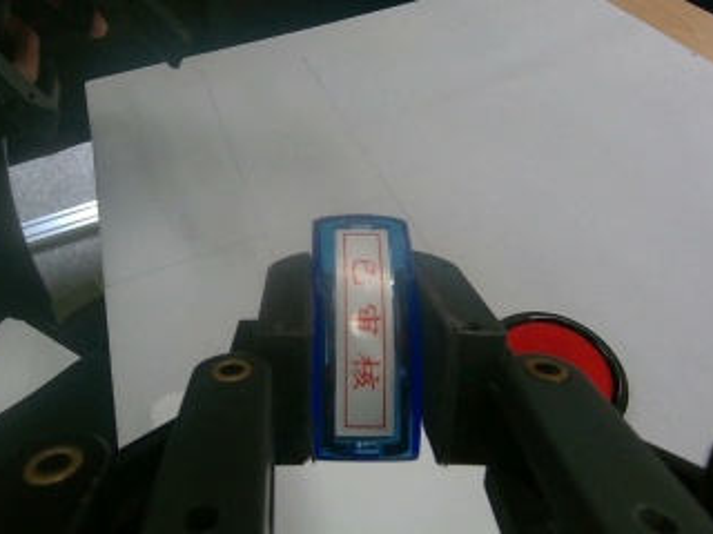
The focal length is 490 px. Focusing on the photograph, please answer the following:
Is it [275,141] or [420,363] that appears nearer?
[420,363]

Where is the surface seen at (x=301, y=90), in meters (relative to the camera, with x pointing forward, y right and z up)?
(0.416, -0.048, 0.153)

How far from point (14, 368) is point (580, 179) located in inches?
15.18

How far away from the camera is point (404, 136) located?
37.3 cm

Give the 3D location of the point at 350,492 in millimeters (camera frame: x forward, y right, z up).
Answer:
(220, -3, -103)

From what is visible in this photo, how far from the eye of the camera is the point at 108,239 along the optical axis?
32.0cm

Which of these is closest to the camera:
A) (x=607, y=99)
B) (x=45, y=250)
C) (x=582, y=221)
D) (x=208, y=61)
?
(x=582, y=221)

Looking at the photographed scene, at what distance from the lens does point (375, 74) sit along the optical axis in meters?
0.424

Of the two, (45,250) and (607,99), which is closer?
(607,99)

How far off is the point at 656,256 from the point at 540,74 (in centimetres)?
19.4

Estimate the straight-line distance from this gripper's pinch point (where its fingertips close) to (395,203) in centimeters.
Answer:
22.5

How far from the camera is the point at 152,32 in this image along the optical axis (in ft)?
0.884

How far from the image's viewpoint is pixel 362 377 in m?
0.083

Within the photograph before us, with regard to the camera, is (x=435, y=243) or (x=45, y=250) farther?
(x=45, y=250)

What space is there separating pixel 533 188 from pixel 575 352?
0.131m

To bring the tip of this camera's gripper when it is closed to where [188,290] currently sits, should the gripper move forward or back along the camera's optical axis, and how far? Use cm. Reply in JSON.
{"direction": "forward", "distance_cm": 17.9}

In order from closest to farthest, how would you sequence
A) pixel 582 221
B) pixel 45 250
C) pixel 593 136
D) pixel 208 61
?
pixel 582 221 < pixel 593 136 < pixel 208 61 < pixel 45 250

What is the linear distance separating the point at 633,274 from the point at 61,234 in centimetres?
138.8

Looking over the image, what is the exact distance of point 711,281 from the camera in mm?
288

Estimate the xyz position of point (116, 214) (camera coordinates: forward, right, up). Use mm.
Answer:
(333, -172, 38)

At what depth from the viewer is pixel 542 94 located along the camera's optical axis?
1.310 feet

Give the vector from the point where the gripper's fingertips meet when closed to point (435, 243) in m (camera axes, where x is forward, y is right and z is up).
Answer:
(0.197, 0.050, 0.021)

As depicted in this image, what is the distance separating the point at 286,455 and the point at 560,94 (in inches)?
15.80

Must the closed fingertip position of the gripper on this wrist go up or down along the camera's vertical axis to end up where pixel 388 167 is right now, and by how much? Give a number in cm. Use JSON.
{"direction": "up", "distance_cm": 7.8}

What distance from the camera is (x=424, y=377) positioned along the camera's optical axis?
8.6 cm

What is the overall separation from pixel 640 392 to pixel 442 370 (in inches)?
8.49

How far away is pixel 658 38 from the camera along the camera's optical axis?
0.441 meters
